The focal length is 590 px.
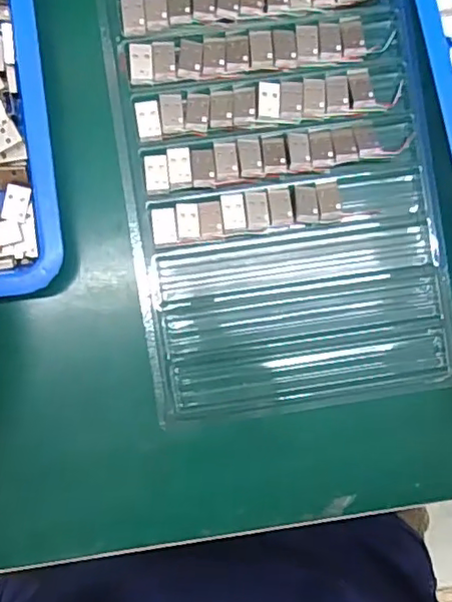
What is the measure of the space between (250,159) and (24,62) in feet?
0.40

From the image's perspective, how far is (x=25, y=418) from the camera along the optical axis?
1.067 ft

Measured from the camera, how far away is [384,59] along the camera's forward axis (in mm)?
320

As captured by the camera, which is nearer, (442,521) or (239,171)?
(239,171)

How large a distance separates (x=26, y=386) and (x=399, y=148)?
9.49 inches

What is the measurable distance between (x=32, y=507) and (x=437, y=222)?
0.880 ft

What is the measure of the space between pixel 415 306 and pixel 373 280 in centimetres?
2.6

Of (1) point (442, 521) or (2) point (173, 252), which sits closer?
(2) point (173, 252)

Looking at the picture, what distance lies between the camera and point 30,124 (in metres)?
0.29

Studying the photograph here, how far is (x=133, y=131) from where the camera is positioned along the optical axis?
0.31 m

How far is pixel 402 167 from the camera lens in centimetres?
32.0

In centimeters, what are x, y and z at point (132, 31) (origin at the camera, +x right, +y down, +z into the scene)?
(-4.9, -14.1, 31.1)

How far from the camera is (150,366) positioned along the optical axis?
12.33 inches

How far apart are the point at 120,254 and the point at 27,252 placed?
48 millimetres

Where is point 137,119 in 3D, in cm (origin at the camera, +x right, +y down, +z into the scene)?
(-4.6, -9.4, 30.9)

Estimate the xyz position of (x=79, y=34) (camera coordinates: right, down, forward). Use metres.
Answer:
(-0.079, -0.143, 0.319)

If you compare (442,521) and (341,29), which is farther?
(442,521)

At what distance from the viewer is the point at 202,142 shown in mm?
312

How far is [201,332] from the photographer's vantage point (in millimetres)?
315

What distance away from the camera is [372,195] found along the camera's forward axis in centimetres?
31.9

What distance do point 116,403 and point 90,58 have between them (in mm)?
186
